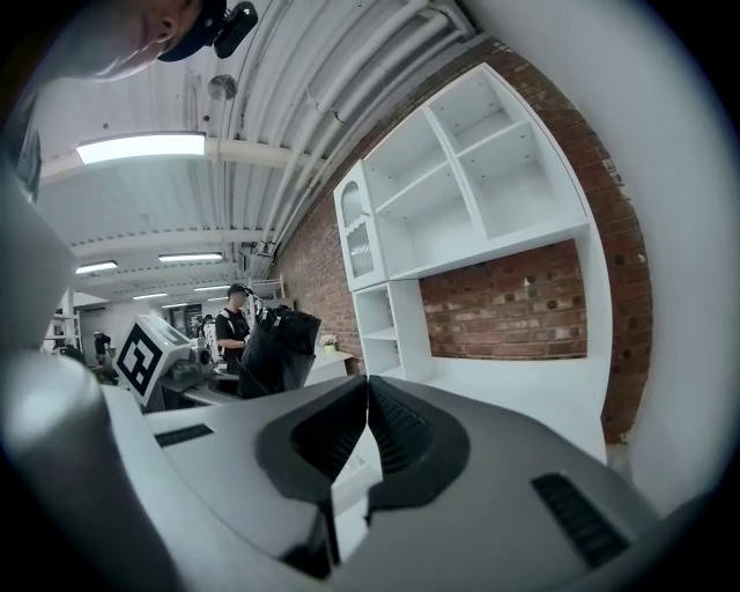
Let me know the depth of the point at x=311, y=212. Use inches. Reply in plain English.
In this image, the depth of the point at x=311, y=212 is roughly 75.4 inches.

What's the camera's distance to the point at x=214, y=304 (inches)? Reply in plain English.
From where the picture was taken, the point at x=214, y=304 is about 145.5 inches away.

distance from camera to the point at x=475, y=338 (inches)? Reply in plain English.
The depth of the point at x=475, y=338 is 29.1 inches.

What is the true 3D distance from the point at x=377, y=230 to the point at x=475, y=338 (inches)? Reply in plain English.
Taking depth into account, the point at x=377, y=230 and the point at x=475, y=338 are 26.6 inches apart.

